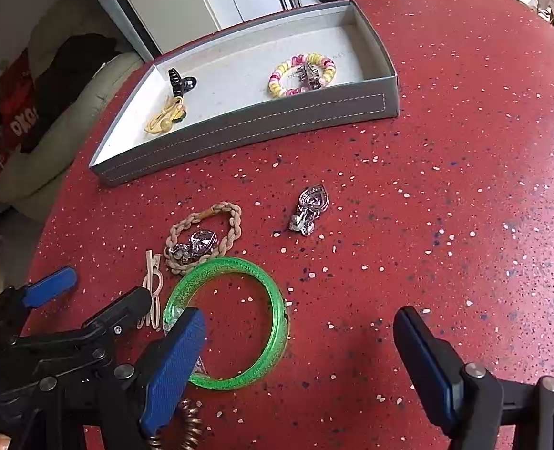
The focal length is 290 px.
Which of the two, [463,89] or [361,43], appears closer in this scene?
[463,89]

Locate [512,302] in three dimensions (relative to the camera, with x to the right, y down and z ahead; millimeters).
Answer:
(119, 39, 110)

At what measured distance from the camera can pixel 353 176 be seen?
0.183 m

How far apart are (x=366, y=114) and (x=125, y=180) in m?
0.236

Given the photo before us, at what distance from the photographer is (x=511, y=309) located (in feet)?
0.356

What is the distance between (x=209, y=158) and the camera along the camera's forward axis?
24.2cm

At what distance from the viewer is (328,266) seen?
158mm

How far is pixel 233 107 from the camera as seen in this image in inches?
10.37

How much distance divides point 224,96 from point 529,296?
0.307 meters

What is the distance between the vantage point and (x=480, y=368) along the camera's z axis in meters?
0.063

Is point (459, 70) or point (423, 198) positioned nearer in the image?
point (423, 198)

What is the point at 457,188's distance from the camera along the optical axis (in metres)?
0.153

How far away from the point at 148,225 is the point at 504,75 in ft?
1.149

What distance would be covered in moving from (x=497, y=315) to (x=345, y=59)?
10.08 inches

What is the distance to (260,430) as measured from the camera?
12.4 cm

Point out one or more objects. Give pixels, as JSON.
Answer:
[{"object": "green bangle", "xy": [275, 315]}]

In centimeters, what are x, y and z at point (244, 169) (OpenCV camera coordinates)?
(-2.5, -4.2, 22.0)

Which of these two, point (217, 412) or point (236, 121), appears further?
point (236, 121)
